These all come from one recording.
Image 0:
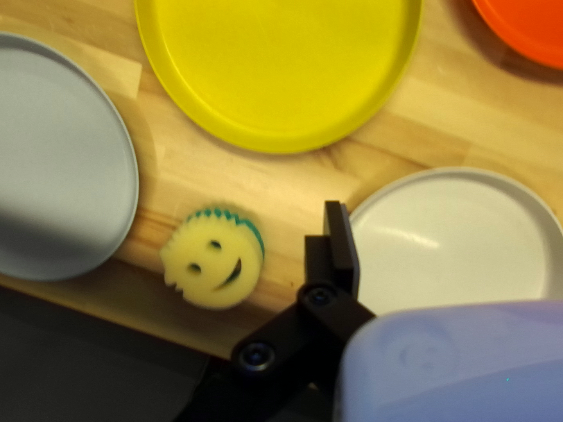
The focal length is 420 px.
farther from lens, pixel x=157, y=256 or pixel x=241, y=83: Pixel x=157, y=256
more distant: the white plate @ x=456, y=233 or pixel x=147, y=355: Pixel x=147, y=355
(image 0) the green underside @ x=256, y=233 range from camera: 44 cm
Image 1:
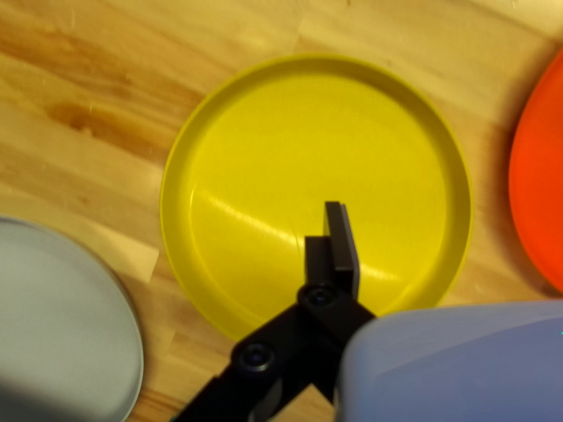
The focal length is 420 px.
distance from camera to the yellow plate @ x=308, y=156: 34 cm
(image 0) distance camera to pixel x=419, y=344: 7 cm
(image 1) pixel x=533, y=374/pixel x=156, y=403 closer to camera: Pixel x=533, y=374
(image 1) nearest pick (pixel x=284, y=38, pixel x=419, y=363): Pixel x=419, y=363
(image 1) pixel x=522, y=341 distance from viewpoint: 7 cm
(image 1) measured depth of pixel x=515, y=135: 30 cm
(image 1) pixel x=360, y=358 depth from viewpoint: 7 cm
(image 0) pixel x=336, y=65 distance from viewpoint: 39 cm
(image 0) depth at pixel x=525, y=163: 41 cm
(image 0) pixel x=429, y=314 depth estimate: 8 cm
